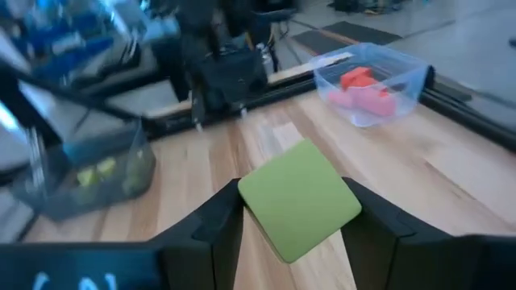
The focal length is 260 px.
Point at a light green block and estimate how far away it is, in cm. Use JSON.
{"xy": [301, 201], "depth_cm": 8.1}
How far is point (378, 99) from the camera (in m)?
0.432
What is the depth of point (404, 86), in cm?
43.1
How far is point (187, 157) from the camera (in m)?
0.518
